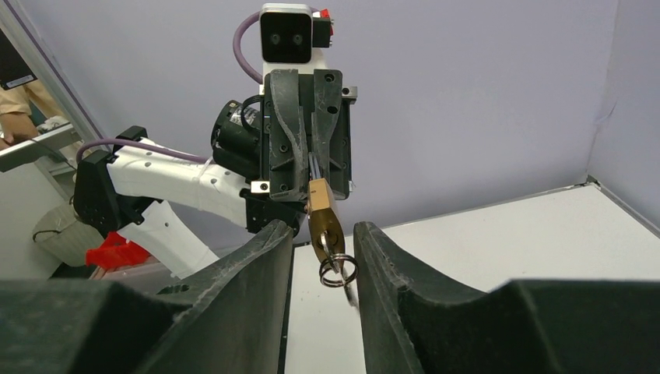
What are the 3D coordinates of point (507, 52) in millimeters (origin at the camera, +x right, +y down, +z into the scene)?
(344, -253, 635)

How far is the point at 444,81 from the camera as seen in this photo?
66.2 centimetres

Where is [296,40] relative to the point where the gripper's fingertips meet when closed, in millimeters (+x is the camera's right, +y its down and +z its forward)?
(-23, -136, 124)

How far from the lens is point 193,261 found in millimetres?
510

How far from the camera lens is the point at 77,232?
89.73 inches

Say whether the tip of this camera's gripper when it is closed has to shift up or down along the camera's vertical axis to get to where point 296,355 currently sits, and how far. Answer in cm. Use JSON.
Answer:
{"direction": "down", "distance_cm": 28.8}

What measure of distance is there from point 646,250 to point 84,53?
1.071 metres

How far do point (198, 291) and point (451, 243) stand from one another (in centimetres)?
71.7

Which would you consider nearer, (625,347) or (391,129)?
(625,347)

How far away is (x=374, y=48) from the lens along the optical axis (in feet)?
2.046

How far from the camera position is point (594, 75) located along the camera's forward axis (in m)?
0.663

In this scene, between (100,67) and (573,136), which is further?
(573,136)

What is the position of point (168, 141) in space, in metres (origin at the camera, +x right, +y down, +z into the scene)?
(-0.339, -0.094, 0.713)

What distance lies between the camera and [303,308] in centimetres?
67.8

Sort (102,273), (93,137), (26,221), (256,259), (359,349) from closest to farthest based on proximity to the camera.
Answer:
(256,259), (359,349), (93,137), (102,273), (26,221)

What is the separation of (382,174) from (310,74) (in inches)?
21.07

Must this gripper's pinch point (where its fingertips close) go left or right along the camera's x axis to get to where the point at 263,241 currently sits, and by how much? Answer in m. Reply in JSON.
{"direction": "left", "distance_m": 0.019}

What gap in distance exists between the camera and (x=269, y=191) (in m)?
0.259

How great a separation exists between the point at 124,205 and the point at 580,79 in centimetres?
84.2

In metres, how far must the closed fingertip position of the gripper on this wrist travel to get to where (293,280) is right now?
0.636

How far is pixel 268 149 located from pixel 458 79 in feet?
1.733

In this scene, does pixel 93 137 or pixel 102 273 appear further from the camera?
pixel 102 273

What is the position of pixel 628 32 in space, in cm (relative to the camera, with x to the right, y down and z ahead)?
(53.3, -27.1, 58.9)

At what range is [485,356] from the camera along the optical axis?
0.038 meters

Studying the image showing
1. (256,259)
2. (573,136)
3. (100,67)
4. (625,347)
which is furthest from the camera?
(573,136)

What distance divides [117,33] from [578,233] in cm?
94.3

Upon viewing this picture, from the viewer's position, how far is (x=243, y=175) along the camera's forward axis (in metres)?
0.353
